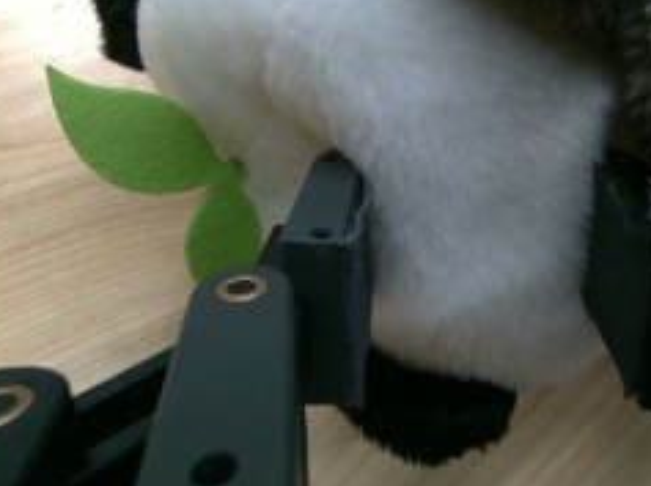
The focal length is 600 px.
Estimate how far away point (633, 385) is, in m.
0.077
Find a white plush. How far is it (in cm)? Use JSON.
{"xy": [330, 39], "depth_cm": 9.4}
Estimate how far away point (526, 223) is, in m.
0.089
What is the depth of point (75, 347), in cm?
13.9
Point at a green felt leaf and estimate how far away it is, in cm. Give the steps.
Location: (138, 138)
Opposite edges: (62, 121), (221, 163)
Apparent size = sqrt((221 - 62)^2 + (163 - 121)^2) = 164 px
Real size: about 3.0 cm
Depth = focal length * real size / apparent size = 600 * 3.0 / 164 = 11.0 cm
